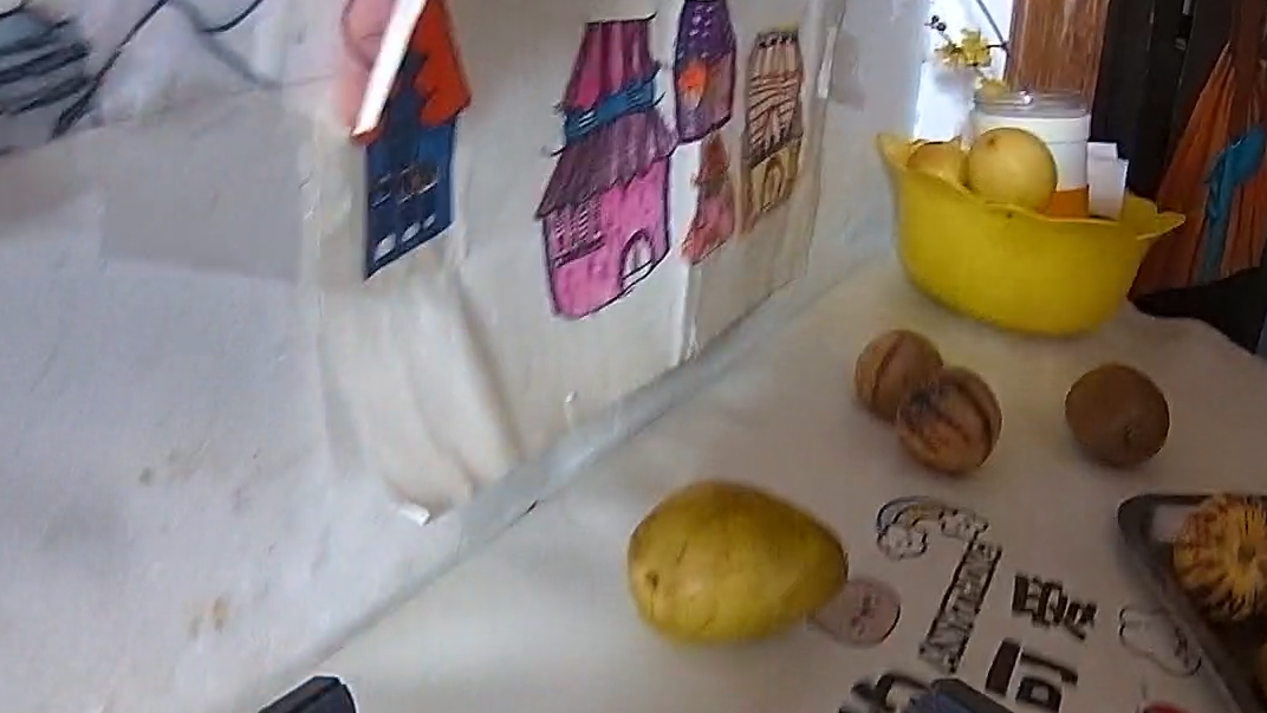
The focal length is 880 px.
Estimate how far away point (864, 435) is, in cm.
41.5
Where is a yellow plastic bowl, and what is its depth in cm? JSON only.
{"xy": [1017, 270], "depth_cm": 49.2}
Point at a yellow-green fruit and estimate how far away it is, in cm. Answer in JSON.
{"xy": [721, 563], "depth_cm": 25.9}
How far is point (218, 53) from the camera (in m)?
0.168
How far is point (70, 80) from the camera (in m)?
0.140
